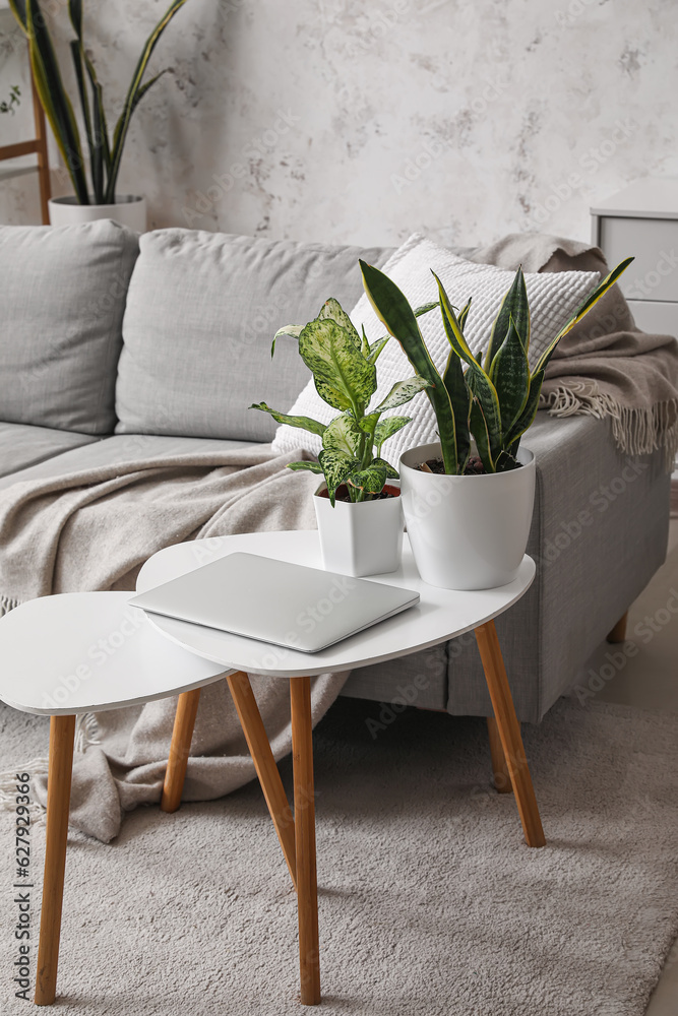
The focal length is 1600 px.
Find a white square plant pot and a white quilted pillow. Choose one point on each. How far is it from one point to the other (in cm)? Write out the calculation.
White square plant pot: pixel (360, 533), depth ≈ 202.4 cm
White quilted pillow: pixel (478, 330), depth ≈ 248.3 cm
Gap in the image plane ≈ 36.2 cm
Depth gap = 248.3 − 202.4 = 45.9 cm
Total distance = √(gap in the image plane² + depth gap²) = √(36.2² + 45.9²) = 58.5 cm
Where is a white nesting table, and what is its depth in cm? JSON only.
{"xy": [341, 656], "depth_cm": 186.5}
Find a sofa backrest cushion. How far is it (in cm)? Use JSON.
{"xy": [222, 328], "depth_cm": 303.4}
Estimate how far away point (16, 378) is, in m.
3.231
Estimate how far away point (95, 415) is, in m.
3.194
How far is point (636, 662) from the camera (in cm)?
288.7
